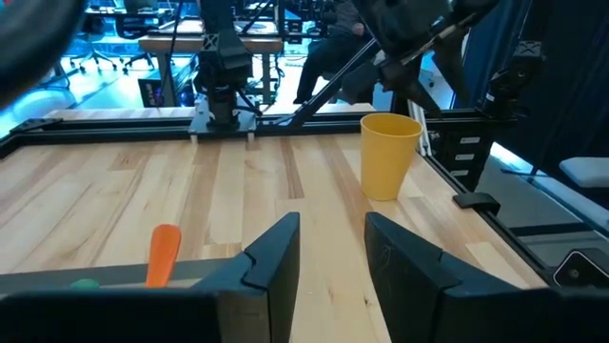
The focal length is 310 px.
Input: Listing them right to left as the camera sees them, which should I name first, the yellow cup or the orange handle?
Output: the yellow cup
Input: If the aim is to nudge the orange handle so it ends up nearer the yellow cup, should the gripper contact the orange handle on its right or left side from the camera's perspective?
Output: left
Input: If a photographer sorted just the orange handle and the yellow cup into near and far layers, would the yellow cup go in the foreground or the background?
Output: the background
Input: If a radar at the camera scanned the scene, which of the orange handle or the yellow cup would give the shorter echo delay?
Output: the orange handle
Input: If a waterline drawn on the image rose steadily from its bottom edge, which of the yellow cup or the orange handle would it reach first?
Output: the orange handle
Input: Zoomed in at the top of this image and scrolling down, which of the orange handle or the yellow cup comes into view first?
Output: the yellow cup
